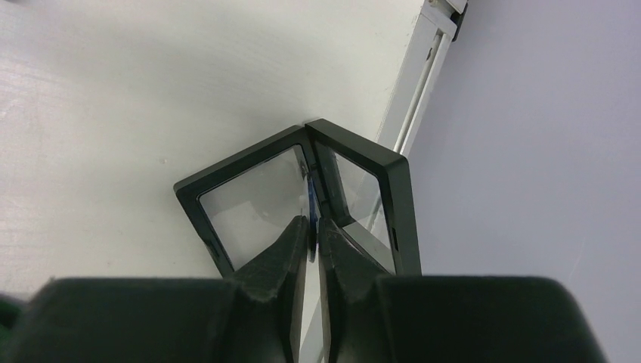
Straight-line distance, the open black hinged display case at [189, 193] to the metal rail at [412, 84]? (in millimeters) No need to be exact. Just the number.
173
Pick the farther one: the metal rail at [412, 84] or the open black hinged display case at [189, 193].
metal rail
Is the distance from the camera to the spot at pixel [128, 238] greater than the distance to the spot at pixel [501, 31]? Reply YES or NO.
NO
